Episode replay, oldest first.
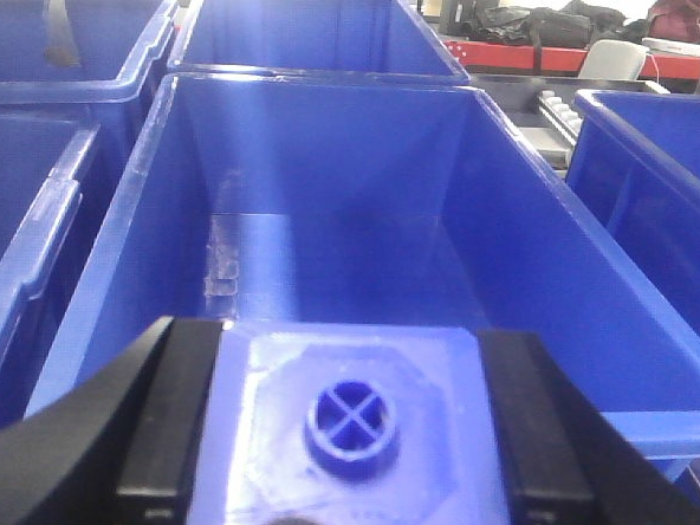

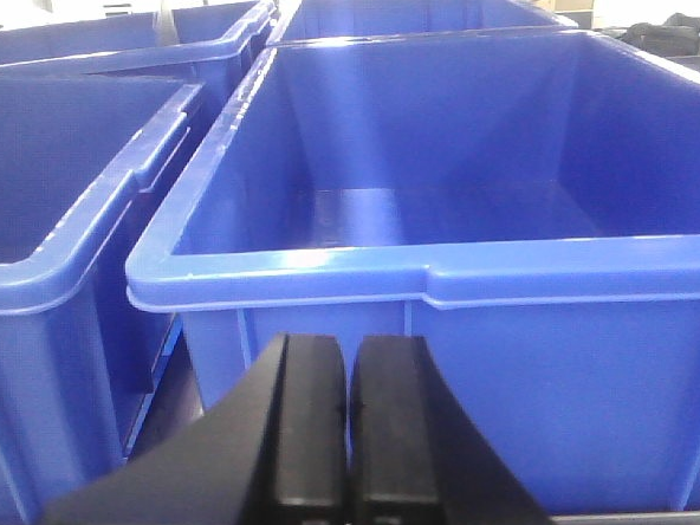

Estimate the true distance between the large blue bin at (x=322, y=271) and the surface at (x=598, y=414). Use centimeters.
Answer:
13.7 cm
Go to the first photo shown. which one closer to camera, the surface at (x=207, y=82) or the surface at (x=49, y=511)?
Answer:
The surface at (x=49, y=511)
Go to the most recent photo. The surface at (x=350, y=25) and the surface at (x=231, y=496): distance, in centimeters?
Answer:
106.0 cm
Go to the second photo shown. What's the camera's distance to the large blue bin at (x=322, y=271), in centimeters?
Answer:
22.0 cm
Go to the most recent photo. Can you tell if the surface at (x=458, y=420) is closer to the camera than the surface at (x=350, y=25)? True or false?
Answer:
True
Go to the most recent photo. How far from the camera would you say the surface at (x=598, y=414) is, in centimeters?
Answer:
25.8 cm
